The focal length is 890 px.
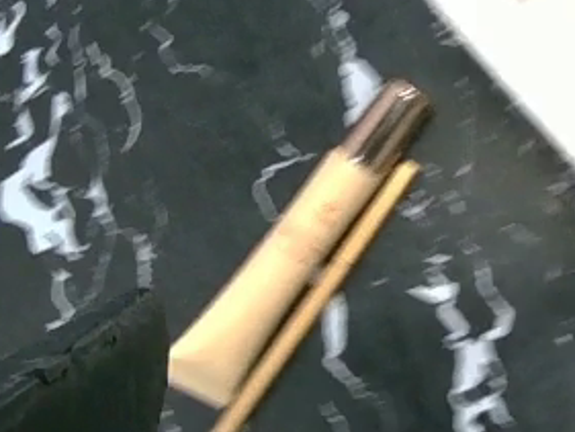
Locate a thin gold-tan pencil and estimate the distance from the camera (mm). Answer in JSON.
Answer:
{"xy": [281, 357], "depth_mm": 300}

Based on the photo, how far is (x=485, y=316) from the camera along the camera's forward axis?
28.4 centimetres

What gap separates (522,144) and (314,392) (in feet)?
0.356

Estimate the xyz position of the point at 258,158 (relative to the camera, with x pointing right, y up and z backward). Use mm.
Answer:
(-8, 20, -310)

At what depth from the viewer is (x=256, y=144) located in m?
0.310

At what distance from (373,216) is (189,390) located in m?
0.086

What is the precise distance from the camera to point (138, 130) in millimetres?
325

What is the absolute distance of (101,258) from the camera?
1.080ft

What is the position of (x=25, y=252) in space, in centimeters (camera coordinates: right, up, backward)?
(-9.2, -1.3, -33.9)

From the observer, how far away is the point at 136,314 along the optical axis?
0.140 m

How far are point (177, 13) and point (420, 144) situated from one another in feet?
0.324

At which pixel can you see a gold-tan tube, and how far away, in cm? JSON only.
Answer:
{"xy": [299, 238], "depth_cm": 28.6}

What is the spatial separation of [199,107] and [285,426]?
0.373ft

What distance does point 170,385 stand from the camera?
321mm

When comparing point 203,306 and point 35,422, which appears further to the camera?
point 203,306

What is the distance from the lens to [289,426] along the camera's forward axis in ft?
1.003

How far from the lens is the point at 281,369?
11.92 inches

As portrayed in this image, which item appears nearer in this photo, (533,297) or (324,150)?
(533,297)

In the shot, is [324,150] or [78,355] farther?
[324,150]
